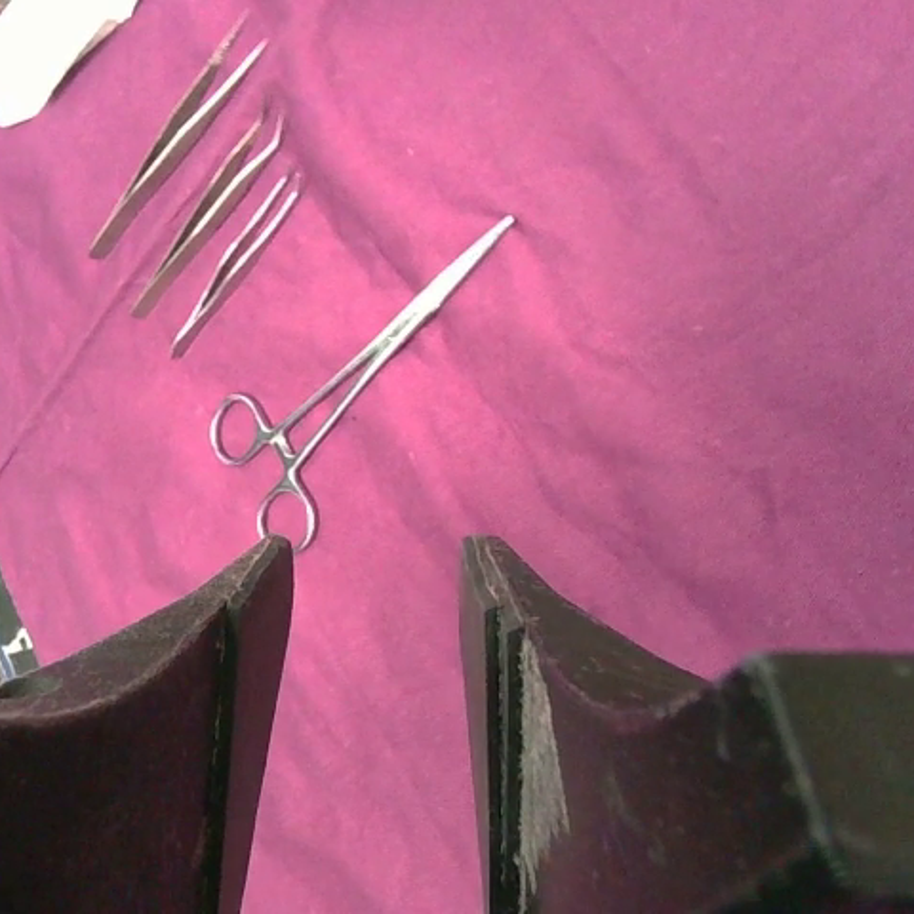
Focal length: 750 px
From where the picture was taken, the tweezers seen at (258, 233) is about 12 inches away.
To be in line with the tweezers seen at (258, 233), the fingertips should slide 2 inches left.
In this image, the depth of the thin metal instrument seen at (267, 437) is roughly 12 inches.
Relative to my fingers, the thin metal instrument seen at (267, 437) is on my left.
